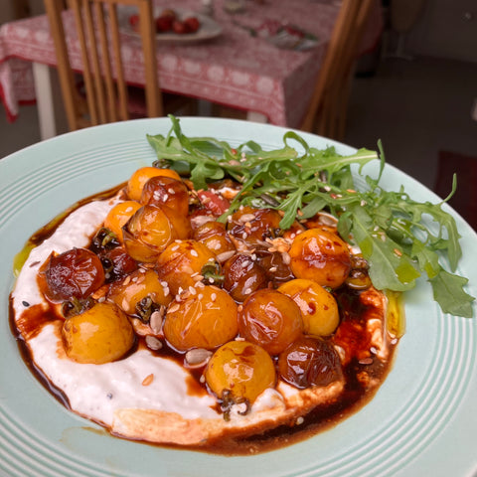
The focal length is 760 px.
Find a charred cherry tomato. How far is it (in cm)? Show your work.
Pixel: (201, 320)
Edges: (164, 334), (236, 305)
Apparent size = √((236 − 164)² + (334 − 305)²) = 78 px
Physical size ≈ 2.9 cm
Depth = focal length × physical size ÷ apparent size = 760 × 2.9 ÷ 78 = 28.3 cm
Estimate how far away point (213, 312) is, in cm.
28.4
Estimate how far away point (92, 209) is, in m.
0.352
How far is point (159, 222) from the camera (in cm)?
31.7
